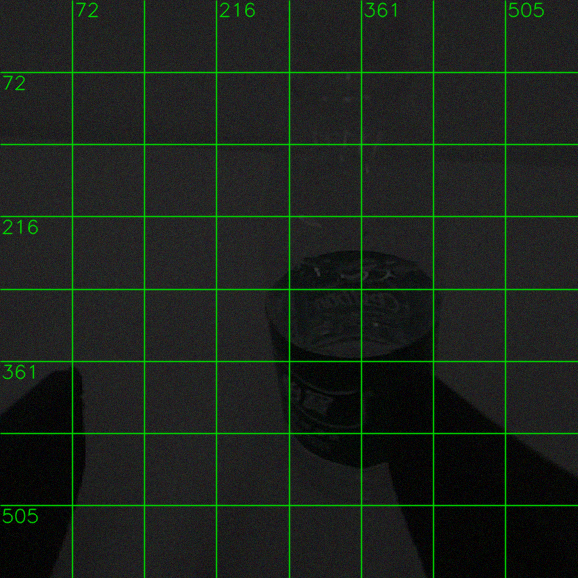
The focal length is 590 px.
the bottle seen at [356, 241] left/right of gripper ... Right
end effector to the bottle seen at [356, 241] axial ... 5.5 cm
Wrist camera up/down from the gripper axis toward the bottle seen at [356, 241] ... Up
